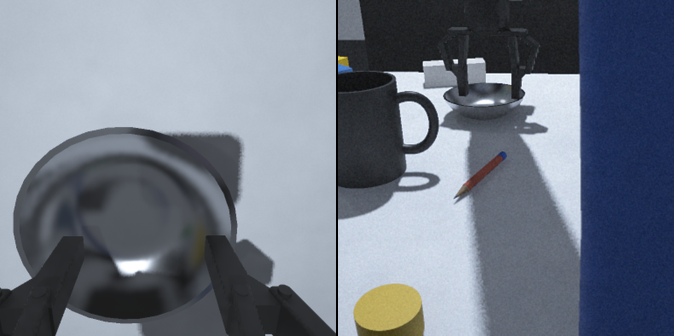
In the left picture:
1. What is the distance that the fingertips are from the bowl at (126, 221), in cm? Leave out the unit.
2.5
